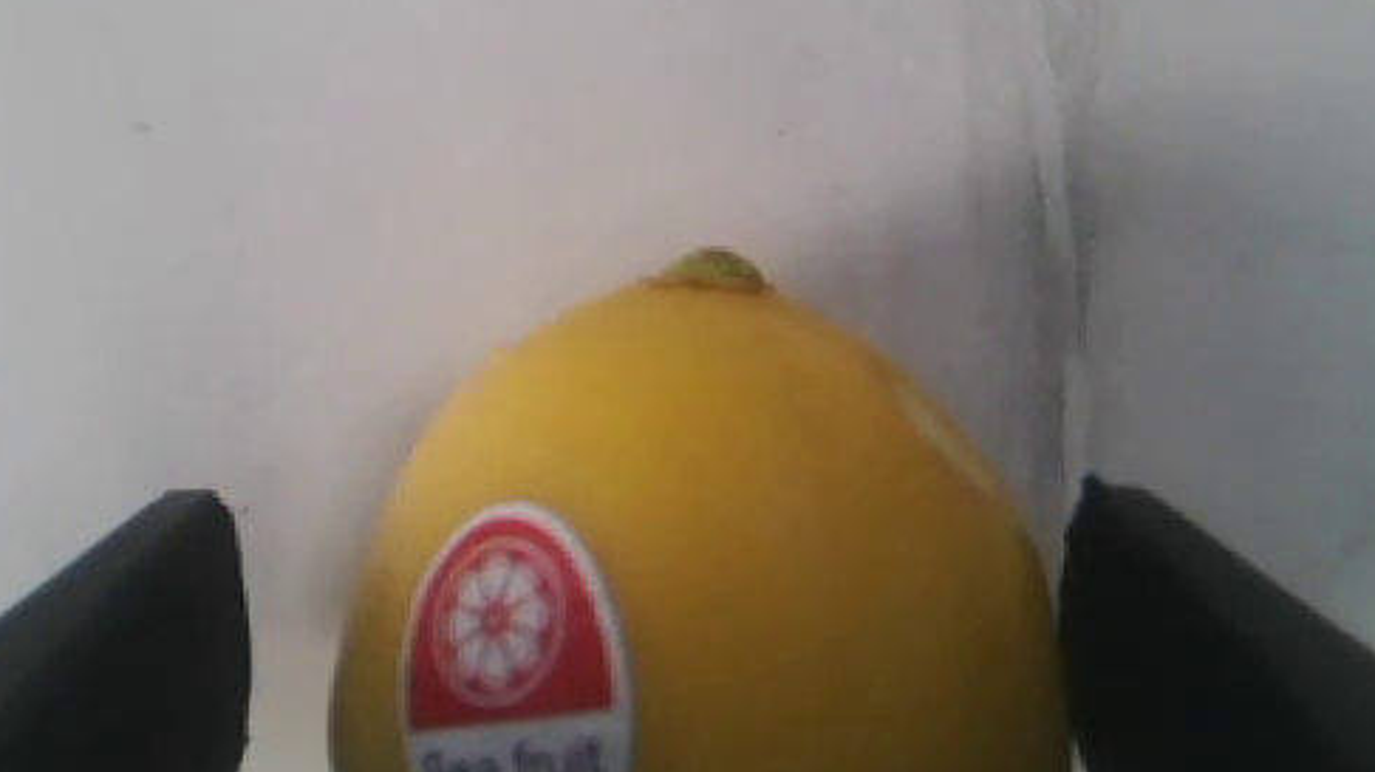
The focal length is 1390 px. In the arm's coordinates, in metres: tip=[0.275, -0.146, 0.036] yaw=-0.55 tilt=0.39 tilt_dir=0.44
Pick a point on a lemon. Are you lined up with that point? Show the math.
Lemon: pixel (694, 677)
Going straight down, the gripper lands at: (658, 588)
Error right in the picture ~ -0.005 m, after correcting for the viewing angle (in raw pixels, the point is right of the landing spot)
Error up in the picture ~ 0.004 m
Picture right, in the arm's axes = (cos(yaw), sin(yaw)) = (cos(-0.55), sin(-0.55)) = (0.853, -0.523)
Picture up, in the arm's axes = (-sin(yaw), cos(yaw)) = (0.523, 0.853)
Move = error right * picture right + error up * picture up = -0.005 * (0.853, -0.523) + 0.004 * (0.523, 0.853) = (-0.002, 0.006) m
New position = tip + move = (0.275, -0.146) + (-0.002, 0.006) = (0.273, -0.140) m
Length of the move = sqrt((-0.002)**2 + 0.006**2) = 0.006 m
Lined up (within 0.02 m)? 0.006 < 0.02, so yes
